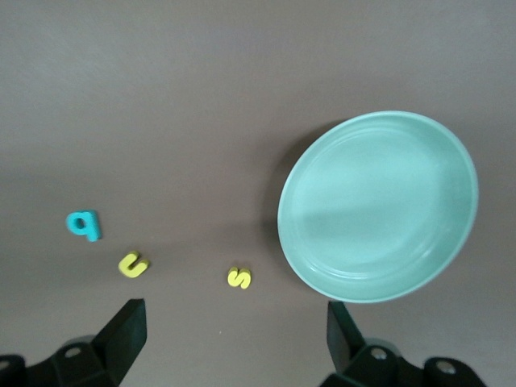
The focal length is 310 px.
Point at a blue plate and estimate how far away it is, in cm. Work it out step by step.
Location: (379, 201)
Opposite edges: (293, 269), (461, 144)
Size in the image = sqrt((461 - 293)^2 + (269 - 144)^2) = 209 px
Physical size ≈ 19.7 cm
Depth = focal length * physical size / size in the image = 310 * 19.7 / 209 = 29.2 cm
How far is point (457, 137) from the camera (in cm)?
31.0
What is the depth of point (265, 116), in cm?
29.2
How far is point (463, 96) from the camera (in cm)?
29.8
